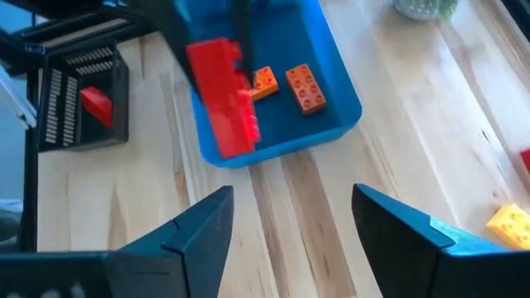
For moving the red block seen at (96, 102) to the yellow block seen at (508, 223), state the direction in the image: up or down.
Options: up | down
Answer: down
Move the yellow block seen at (508, 223), not the camera: which way, horizontally, gets it centred in the image?
Options: left | right
Answer: left
Moving the blue tray seen at (293, 38) toward the red block seen at (96, 102): is that a move to the left or to the right in this view?
Options: right | left
Answer: left
With the gripper fingers opening to 2 cm, is the orange brick seen at (310, 98) too wide to fit between them?
Options: Yes | No
Answer: Yes
When the orange brick seen at (310, 98) is moved to the red block seen at (96, 102), does it go right or left in the photo?
Options: left | right
Answer: left
Which way in the image, up or down, should the robot move the blue tray seen at (293, 38) to put it at the red block seen at (96, 102)?
Options: down | up
Answer: down
For reaching the yellow block seen at (508, 223), does the orange brick seen at (310, 98) go up or down in the picture?
Options: down | up
Answer: down
